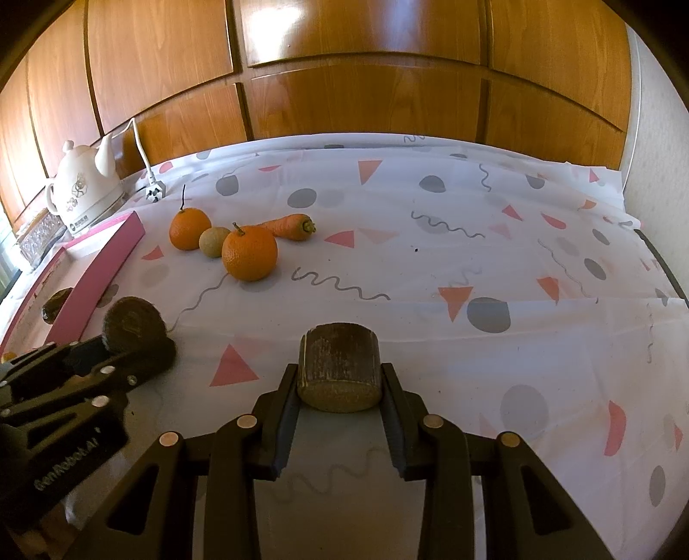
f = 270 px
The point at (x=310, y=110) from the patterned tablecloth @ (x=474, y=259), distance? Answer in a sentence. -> The point at (x=310, y=110) and the patterned tablecloth @ (x=474, y=259) are 13.4 inches apart.
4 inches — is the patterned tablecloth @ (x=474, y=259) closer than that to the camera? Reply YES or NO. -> NO.
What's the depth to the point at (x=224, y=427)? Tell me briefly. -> The point at (x=224, y=427) sits 2.7 inches from the camera.
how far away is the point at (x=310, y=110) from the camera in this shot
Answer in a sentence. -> The image puts the point at (x=310, y=110) at a depth of 13.1 inches.
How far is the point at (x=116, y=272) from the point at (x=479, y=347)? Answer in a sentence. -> Between the point at (x=116, y=272) and the point at (x=479, y=347), the distance is 12.0 inches.
